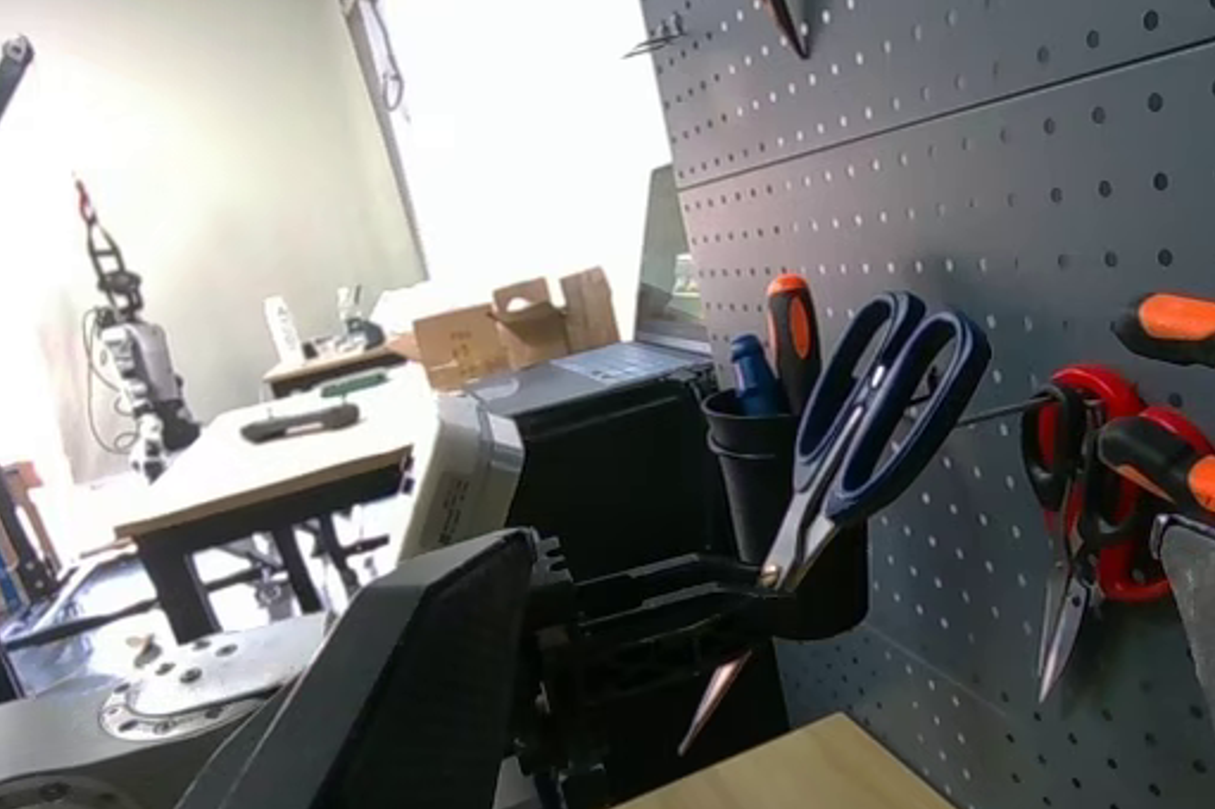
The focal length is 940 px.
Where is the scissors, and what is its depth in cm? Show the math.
Pixel: (850, 472)
Edge pixels: (794, 592), (932, 315)
Size in the image = sqrt((932 - 794)^2 + (592 - 315)^2) = 309 px
Actual size: about 9.9 cm
Distance from the camera = focal length * actual size / size in the image = 940 * 9.9 / 309 = 30.1 cm
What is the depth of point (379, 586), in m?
0.081
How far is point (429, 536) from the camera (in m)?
0.242
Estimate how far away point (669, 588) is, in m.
0.304
